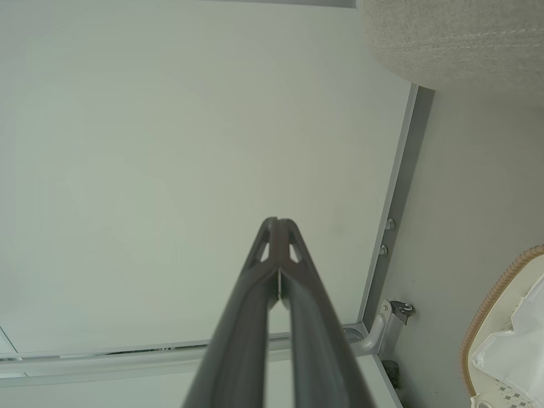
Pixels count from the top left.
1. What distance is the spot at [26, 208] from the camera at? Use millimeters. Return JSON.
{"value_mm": 659}
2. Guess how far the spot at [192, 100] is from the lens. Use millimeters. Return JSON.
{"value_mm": 606}
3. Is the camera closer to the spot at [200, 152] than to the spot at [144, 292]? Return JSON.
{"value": true}
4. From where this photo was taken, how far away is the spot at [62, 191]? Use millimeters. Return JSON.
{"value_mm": 652}
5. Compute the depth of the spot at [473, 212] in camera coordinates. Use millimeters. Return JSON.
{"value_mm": 579}
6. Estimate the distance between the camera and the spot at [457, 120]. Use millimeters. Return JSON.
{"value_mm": 612}
